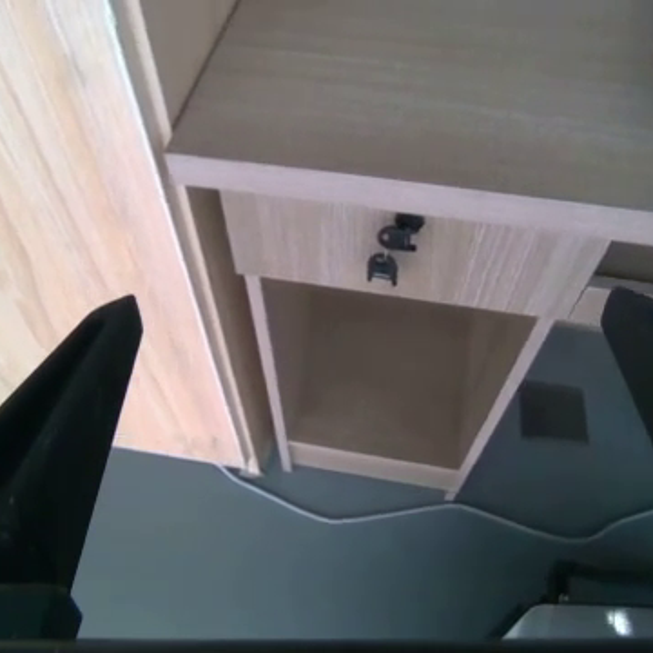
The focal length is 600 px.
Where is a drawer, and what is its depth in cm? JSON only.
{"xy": [481, 265], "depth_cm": 48.3}
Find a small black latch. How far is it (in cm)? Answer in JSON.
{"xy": [380, 265], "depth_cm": 47.0}
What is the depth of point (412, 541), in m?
0.98
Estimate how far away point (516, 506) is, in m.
1.00
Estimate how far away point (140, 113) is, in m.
0.41
